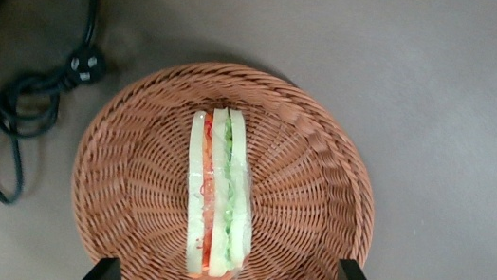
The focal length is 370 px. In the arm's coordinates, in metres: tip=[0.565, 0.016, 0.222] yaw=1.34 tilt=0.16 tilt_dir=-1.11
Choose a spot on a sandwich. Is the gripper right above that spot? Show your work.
Sandwich: pixel (220, 232)
Spot straight below the gripper: (272, 142)
Gap right in the image ≈ -0.033 m
Gap up in the image ≈ -0.048 m
Image right, in the arm's axes = (cos(yaw), sin(yaw)) = (cos(1.34), sin(1.34)) = (0.229, 0.973)
Image up, in the arm's axes = (-sin(yaw), cos(yaw)) = (-0.973, 0.229)
Move = gap right × image right + gap up × image up = -0.033 × (0.229, 0.973) + (-0.048) × (-0.973, 0.229) = (0.039, -0.043) m
Goal = tip + move = (0.565, 0.016) + (0.039, -0.043) = (0.604, -0.027) m
Distance to move = √(0.039² + (-0.043)²) = 0.058 m
Lined up (within 0.02 m)? 0.058 ≥ 0.02, so no
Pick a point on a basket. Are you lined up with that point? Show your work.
Basket: pixel (312, 197)
Spot straight below the gripper: (272, 142)
Gap right in the image ≈ 0.041 m
Gap up in the image ≈ -0.059 m
Image right, in the arm's axes = (cos(yaw), sin(yaw)) = (cos(1.34), sin(1.34)) = (0.229, 0.973)
Image up, in the arm's axes = (-sin(yaw), cos(yaw)) = (-0.973, 0.229)
Move = gap right × image right + gap up × image up = 0.041 × (0.229, 0.973) + (-0.059) × (-0.973, 0.229) = (0.067, 0.026) m
Goal = tip + move = (0.565, 0.016) + (0.067, 0.026) = (0.632, 0.042) m
Distance to move = √(0.067² + 0.026²) = 0.072 m
Lined up (within 0.02 m)? 0.072 ≥ 0.02, so no
